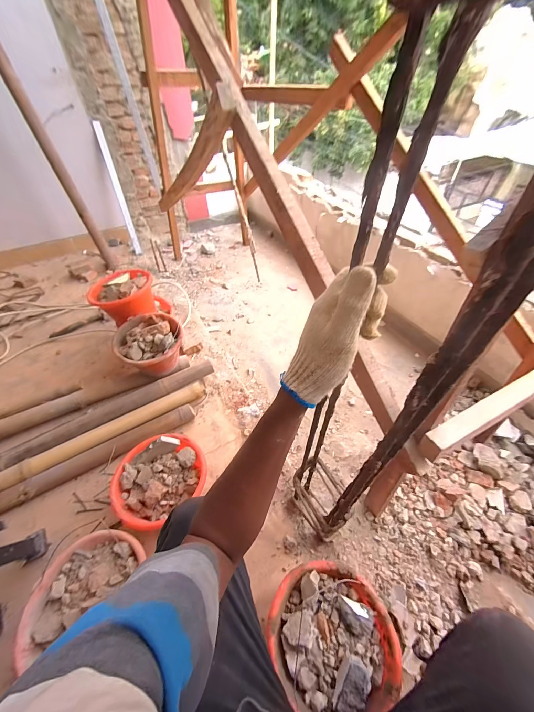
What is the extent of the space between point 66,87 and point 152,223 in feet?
2.33

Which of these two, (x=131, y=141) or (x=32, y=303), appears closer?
(x=32, y=303)

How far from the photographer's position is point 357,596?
570 mm

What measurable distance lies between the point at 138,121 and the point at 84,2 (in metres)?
0.42

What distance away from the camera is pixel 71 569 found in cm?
57.4

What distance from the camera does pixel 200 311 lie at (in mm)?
1477

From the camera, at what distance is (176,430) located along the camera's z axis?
37.76 inches

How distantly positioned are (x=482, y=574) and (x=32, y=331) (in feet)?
6.20

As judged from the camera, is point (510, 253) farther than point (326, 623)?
No

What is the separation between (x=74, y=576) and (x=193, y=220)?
2.07 meters

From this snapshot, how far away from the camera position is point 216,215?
81.65 inches

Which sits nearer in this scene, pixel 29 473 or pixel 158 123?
pixel 29 473

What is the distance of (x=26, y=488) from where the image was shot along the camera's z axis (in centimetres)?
74.6

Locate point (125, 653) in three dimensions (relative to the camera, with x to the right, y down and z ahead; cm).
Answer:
(-9.4, 19.8, 17.8)

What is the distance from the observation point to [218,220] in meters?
2.10

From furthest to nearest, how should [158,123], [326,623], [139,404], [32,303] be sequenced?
[32,303] → [158,123] → [139,404] → [326,623]

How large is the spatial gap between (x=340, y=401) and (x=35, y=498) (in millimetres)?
1058

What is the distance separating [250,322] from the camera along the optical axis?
1.46 metres

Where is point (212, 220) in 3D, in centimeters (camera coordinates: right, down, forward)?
(-42.0, -104.0, 209.4)

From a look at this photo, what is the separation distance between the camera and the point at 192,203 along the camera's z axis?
76.36 inches

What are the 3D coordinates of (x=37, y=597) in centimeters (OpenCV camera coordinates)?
(-45.5, 47.7, 53.2)

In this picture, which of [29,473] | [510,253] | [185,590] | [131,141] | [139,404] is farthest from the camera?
[131,141]

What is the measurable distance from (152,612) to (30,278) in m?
1.92
